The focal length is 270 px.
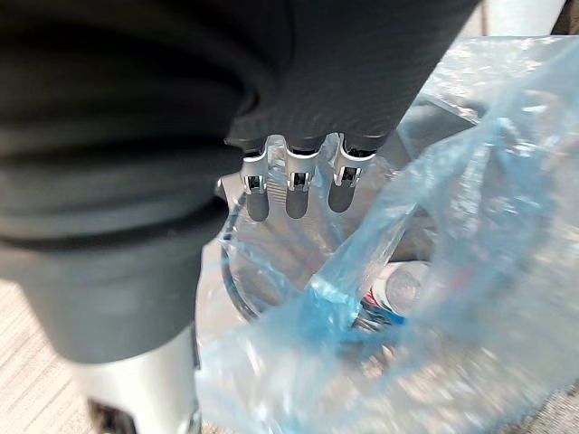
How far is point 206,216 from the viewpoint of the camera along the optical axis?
0.061m

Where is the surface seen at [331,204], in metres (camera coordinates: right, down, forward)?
(0.031, -0.015, 0.170)

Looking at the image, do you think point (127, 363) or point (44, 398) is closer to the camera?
point (127, 363)

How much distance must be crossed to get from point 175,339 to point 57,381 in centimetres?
80.9

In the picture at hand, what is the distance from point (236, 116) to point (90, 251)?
42 millimetres

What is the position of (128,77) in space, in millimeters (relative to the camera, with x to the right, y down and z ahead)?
(-24, -24, 42)

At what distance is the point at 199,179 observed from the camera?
0.187ft

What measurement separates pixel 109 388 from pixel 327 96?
88 millimetres

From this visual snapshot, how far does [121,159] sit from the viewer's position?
4.5 centimetres

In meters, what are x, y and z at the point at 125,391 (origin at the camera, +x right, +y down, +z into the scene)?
(-0.037, 0.039, 0.065)

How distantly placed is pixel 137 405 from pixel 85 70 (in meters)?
0.072

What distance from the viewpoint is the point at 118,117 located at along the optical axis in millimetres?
44

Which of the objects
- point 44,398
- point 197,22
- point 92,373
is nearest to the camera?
point 197,22

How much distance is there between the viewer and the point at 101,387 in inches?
2.51

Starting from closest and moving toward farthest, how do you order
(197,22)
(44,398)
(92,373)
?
(197,22) → (92,373) → (44,398)

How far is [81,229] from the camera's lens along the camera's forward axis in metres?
0.049

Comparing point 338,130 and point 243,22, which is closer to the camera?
point 243,22

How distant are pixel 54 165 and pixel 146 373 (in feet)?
0.166

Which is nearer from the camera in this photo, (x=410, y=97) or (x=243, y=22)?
(x=243, y=22)

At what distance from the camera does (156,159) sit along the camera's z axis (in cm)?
4.8

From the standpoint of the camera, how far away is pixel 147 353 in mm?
65

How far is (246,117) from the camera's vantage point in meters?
0.073

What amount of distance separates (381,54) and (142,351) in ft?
0.278
